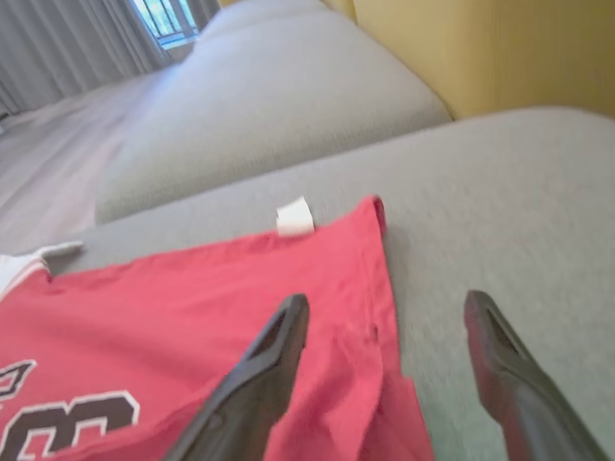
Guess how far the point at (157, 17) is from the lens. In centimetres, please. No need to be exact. Around 343 centimetres
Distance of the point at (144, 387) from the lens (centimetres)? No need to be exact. Around 21 centimetres
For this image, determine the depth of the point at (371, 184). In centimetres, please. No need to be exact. Around 34 centimetres
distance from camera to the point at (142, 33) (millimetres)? Around 3333 millimetres
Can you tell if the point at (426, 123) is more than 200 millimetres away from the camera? Yes
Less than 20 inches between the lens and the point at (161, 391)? Yes
